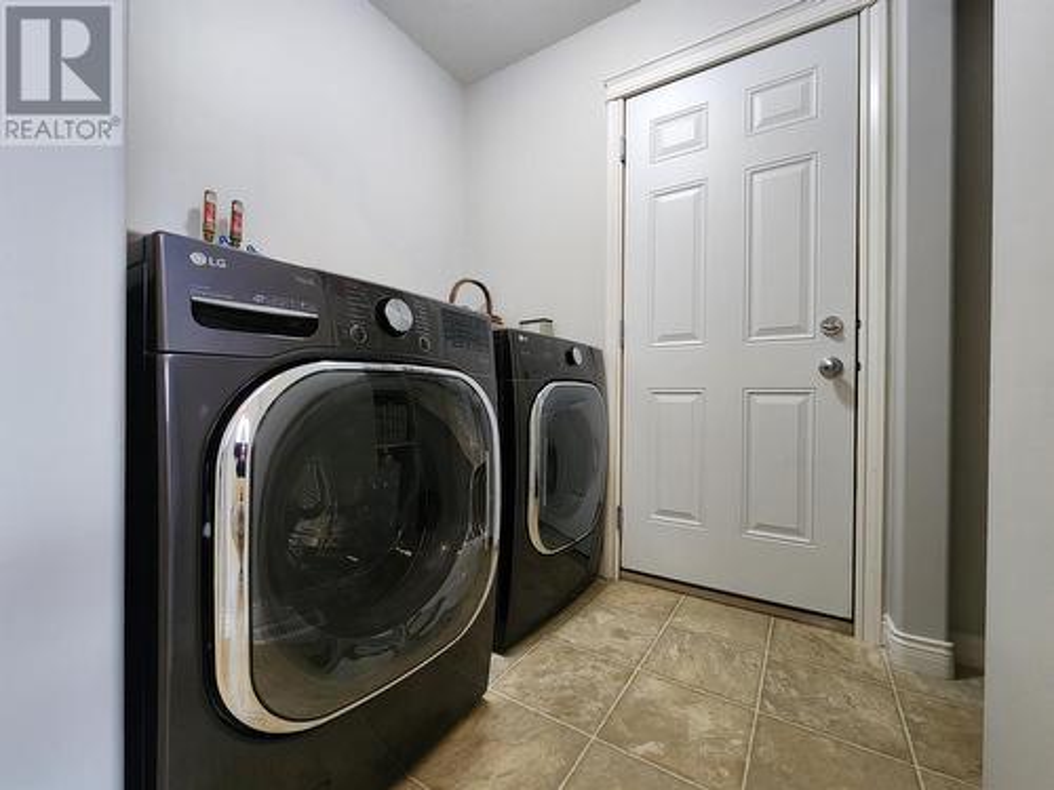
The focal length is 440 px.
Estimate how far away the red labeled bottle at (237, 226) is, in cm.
120.6
